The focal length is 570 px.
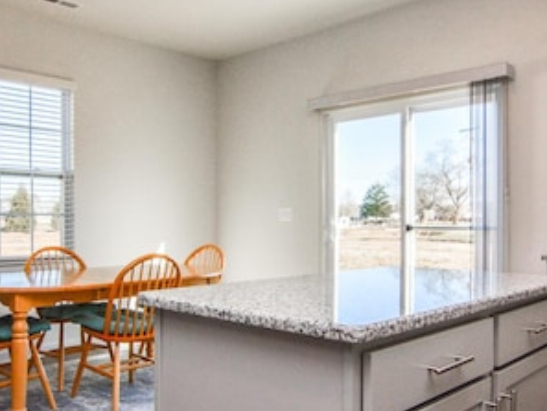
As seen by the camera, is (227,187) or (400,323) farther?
(227,187)

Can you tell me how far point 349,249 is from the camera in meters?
4.74

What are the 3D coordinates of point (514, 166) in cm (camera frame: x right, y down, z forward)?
(155, -24, 371)

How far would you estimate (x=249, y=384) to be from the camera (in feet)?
4.03

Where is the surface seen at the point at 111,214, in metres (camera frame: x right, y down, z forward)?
(-1.42, 0.09, 4.95)

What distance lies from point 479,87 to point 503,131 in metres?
0.34

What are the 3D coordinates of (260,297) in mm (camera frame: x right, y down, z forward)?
(-33, 229, 1404)

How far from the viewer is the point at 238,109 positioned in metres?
5.63

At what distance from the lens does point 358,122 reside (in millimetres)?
4694

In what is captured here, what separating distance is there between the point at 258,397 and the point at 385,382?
28cm

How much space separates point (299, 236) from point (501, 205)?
6.17ft

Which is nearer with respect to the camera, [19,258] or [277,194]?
[19,258]

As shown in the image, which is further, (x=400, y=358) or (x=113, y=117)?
(x=113, y=117)

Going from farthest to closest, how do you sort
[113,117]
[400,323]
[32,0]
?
[113,117], [32,0], [400,323]

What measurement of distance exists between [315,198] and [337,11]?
1.51 metres

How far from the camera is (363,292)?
1534 millimetres

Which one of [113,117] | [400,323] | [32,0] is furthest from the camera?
[113,117]

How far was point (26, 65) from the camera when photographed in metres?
4.43

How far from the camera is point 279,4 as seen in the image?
170 inches

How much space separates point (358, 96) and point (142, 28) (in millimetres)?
1900

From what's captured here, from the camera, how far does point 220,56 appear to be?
18.6 ft

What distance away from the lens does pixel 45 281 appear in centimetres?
308

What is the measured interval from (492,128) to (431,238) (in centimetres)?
89
